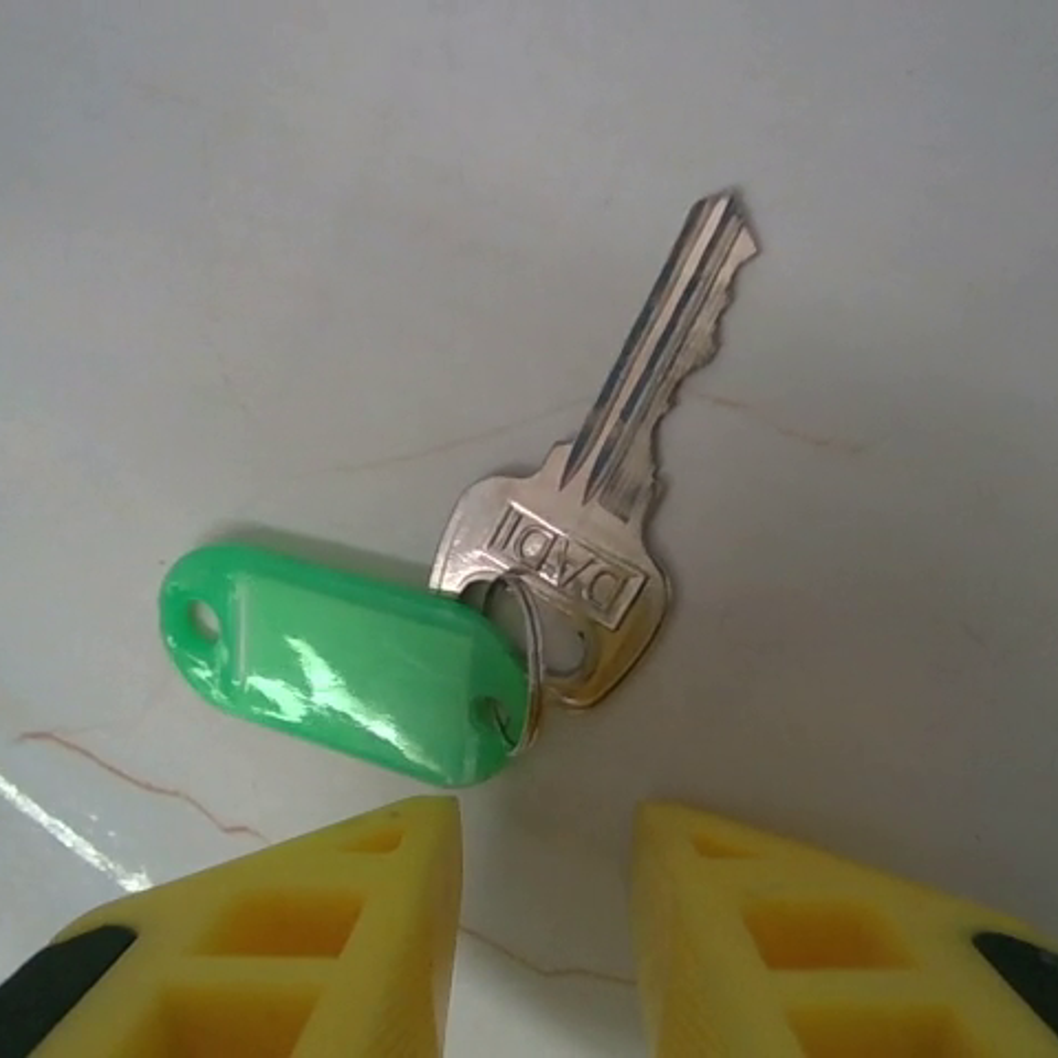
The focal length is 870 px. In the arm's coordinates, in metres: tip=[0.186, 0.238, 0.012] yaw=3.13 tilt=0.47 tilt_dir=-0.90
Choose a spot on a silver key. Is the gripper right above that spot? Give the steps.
Silver key: at (563, 527)
Where the gripper would land: (548, 838)
Gap right in the image ≈ 0.002 m
Gap up in the image ≈ 0.034 m
Image right, in the arm's axes = (cos(yaw), sin(yaw)) = (cos(3.13), sin(3.13)) = (-1.000, 0.012)
Image up, in the arm's axes = (-sin(yaw), cos(yaw)) = (-0.012, -1.000)
Move = gap right * image right + gap up * image up = 0.002 * (-1.000, 0.012) + 0.034 * (-0.012, -1.000) = (-0.002, -0.034) m
New position = tip + move = (0.186, 0.238) + (-0.002, -0.034) = (0.184, 0.204) m
Distance to move = sqrt((-0.002)^2 + (-0.034)^2) = 0.034 m
Lined up (within 0.02 m)? 0.034 >= 0.02, so no
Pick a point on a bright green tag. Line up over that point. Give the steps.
Bright green tag: at (386, 673)
Where the gripper would land: (548, 838)
Gap right in the image ≈ -0.017 m
Gap up in the image ≈ 0.018 m
Image right, in the arm's axes = (cos(yaw), sin(yaw)) = (cos(3.13), sin(3.13)) = (-1.000, 0.012)
Image up, in the arm's axes = (-sin(yaw), cos(yaw)) = (-0.012, -1.000)
Move = gap right * image right + gap up * image up = -0.017 * (-1.000, 0.012) + 0.018 * (-0.012, -1.000) = (0.017, -0.018) m
New position = tip + move = (0.186, 0.238) + (0.017, -0.018) = (0.203, 0.220) m
Distance to move = sqrt(0.017^2 + (-0.018)^2) = 0.025 m
Already lined up (within 0.02 m)? 0.025 >= 0.02, so no
